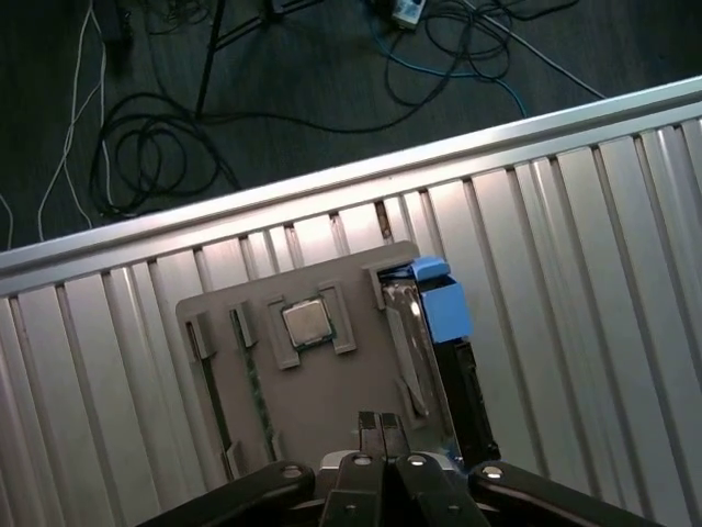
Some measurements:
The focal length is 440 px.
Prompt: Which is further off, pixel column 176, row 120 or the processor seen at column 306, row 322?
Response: pixel column 176, row 120

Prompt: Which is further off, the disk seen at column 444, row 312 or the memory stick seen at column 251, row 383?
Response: memory stick

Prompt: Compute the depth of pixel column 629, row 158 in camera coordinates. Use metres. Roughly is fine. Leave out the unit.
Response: 0.38

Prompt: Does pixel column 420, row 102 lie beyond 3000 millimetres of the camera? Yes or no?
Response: no

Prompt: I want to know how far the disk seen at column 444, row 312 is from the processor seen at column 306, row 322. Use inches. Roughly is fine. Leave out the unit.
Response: 6

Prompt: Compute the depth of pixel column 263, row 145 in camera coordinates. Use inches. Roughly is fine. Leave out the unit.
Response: 48

